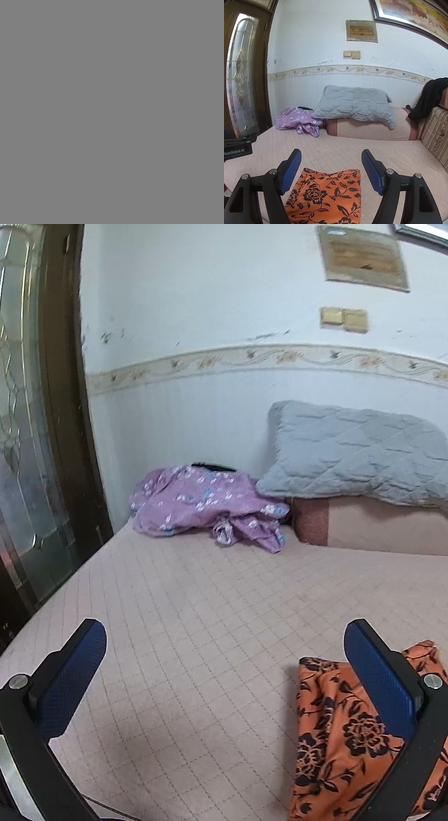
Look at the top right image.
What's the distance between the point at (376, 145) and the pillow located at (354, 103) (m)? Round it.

~0.35 m

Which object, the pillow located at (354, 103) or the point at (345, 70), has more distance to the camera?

the point at (345, 70)

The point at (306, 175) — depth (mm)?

~364 mm

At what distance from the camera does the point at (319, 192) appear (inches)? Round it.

~11 in

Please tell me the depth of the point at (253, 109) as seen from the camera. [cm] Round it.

~96 cm

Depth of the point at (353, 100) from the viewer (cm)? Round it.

~82 cm

